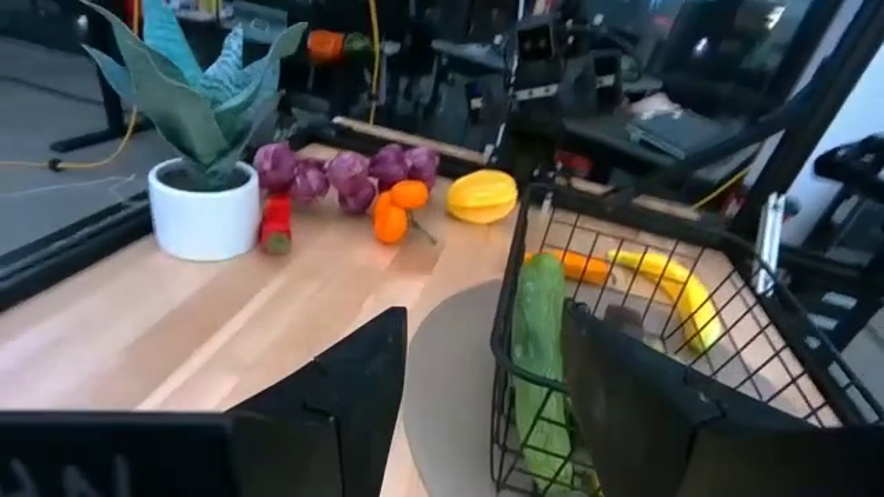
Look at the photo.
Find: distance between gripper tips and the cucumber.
231 millimetres.
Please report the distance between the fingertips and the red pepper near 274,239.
401 millimetres.
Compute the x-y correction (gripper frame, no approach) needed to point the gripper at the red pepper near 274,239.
189 millimetres left, 90 millimetres down.
